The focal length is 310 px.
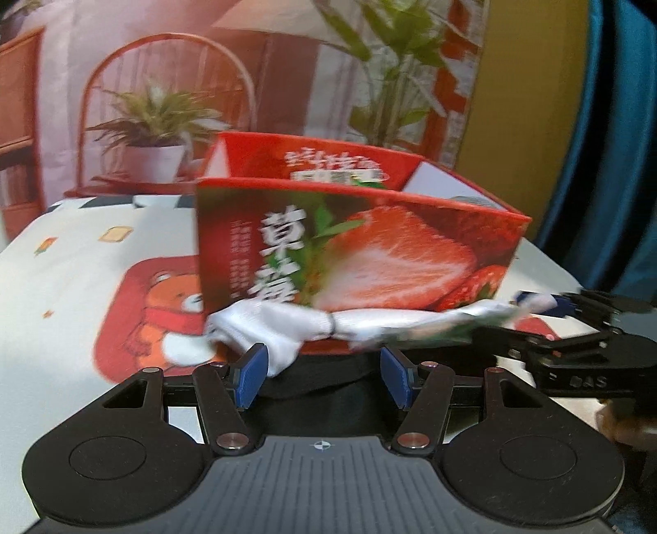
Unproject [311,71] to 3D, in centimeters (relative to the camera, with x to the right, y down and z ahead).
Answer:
(-2.5, -42.8, 53.7)

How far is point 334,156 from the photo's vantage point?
0.405 metres

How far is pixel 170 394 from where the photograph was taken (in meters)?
0.089

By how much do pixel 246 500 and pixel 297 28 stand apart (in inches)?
27.42

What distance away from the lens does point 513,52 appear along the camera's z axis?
19.83 inches

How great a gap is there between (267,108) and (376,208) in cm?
49.2

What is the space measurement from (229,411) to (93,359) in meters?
0.200

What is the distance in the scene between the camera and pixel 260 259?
21.6 centimetres

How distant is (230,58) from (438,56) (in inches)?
18.40

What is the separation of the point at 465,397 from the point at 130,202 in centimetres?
55.1

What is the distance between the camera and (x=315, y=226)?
0.212 meters

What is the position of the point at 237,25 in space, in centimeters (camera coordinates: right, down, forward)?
(-17.2, -50.3, 44.3)

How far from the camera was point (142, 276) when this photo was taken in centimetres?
28.9

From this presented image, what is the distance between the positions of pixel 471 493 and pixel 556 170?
0.859 meters

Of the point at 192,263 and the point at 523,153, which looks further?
the point at 523,153

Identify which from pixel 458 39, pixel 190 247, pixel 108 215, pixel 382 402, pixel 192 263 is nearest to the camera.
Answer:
pixel 382 402

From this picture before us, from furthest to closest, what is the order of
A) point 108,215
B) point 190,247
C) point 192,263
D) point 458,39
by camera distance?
point 458,39
point 108,215
point 190,247
point 192,263

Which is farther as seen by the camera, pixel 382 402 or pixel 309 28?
pixel 309 28

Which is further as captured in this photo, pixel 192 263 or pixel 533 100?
pixel 533 100

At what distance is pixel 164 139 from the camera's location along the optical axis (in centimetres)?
54.8

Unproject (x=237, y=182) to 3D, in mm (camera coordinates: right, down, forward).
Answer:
(-54, -59, 182)

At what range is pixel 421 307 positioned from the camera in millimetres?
285

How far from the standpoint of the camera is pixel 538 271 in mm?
469
